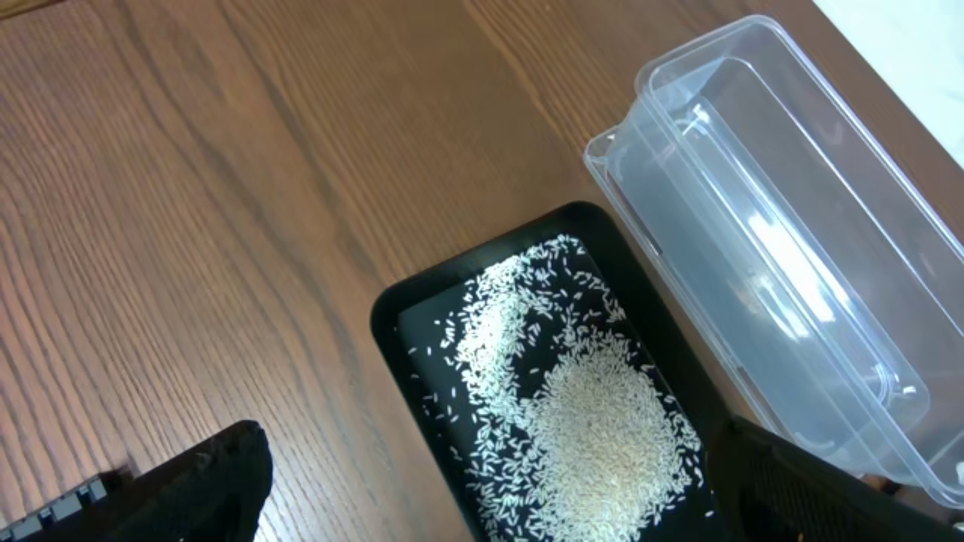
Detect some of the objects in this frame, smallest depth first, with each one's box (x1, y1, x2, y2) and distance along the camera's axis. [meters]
- black plastic tray: [371, 202, 729, 540]; 0.352 m
- clear plastic container: [586, 17, 964, 507]; 0.412 m

